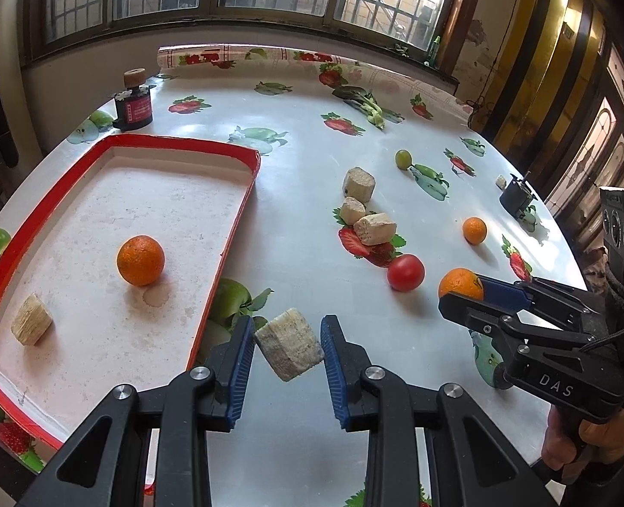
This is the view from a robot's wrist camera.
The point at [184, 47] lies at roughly 15.3 in from the camera.
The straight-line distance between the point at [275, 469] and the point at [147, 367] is 4.1 in.
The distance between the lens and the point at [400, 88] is 23.2 in.
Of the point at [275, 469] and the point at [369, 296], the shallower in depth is the point at [275, 469].
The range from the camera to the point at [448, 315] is 6.0 in.
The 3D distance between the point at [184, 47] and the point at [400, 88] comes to 21.5 in.
